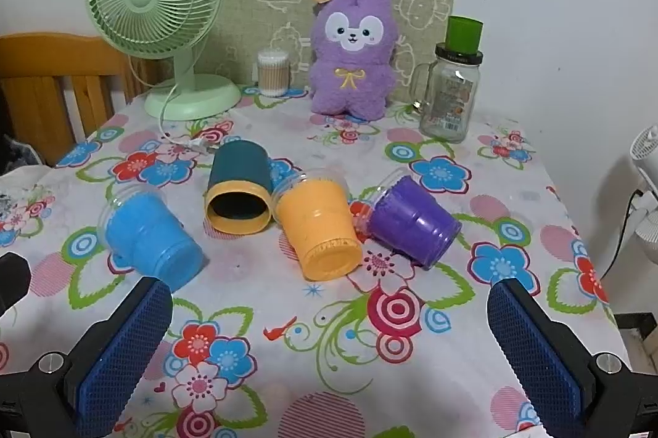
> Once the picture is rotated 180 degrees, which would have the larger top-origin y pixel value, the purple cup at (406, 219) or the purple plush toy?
the purple plush toy
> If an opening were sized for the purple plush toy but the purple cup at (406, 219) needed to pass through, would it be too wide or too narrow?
too wide
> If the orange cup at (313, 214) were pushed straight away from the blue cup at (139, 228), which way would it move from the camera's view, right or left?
right
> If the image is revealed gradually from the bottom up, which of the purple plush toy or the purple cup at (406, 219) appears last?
the purple plush toy
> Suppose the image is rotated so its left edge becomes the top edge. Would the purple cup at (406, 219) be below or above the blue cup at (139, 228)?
below
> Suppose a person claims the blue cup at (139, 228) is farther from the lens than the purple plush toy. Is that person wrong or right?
wrong
